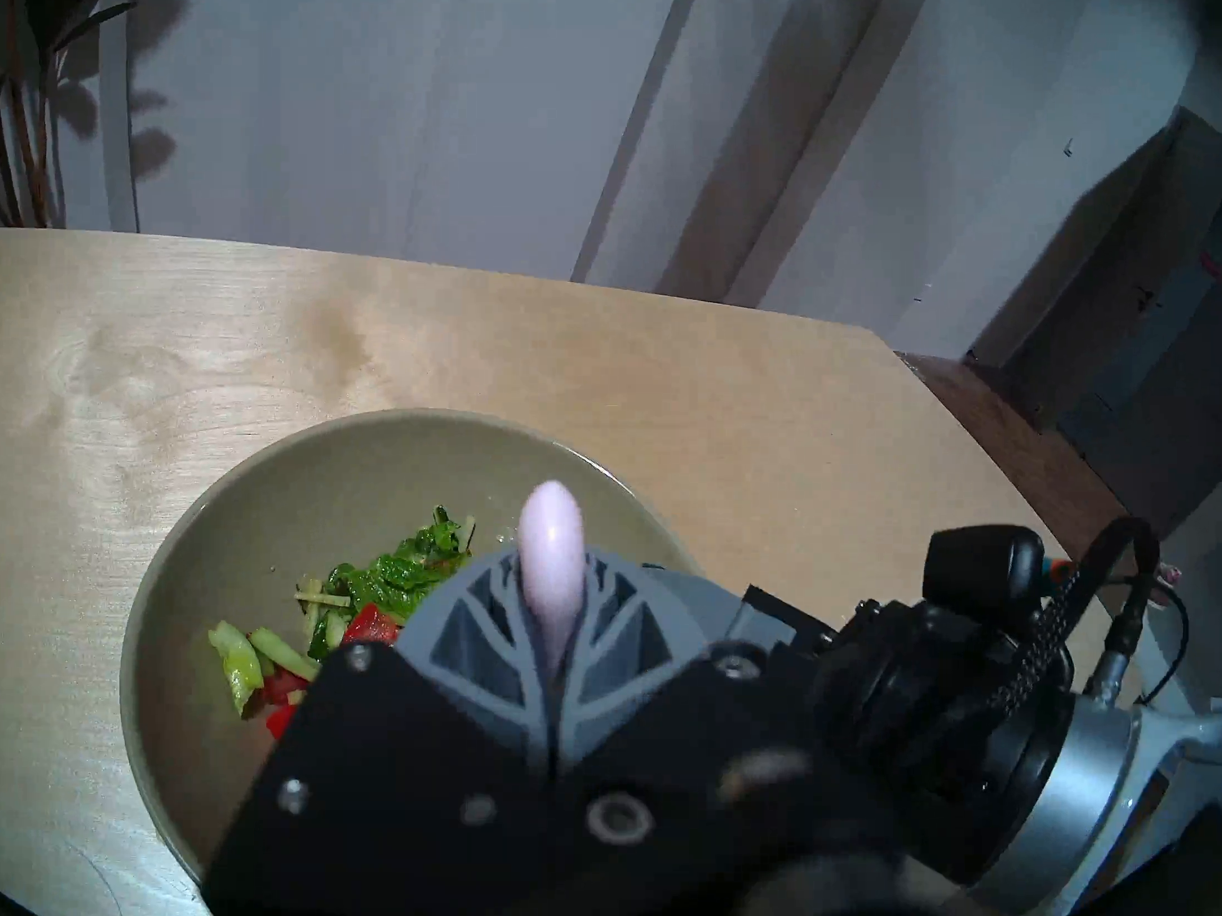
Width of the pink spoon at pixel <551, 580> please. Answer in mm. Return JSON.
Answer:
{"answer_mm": 13}
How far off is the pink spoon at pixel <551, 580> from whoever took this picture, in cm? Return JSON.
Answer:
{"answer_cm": 10.5}
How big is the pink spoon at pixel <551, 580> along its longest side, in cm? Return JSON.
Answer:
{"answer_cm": 3.7}
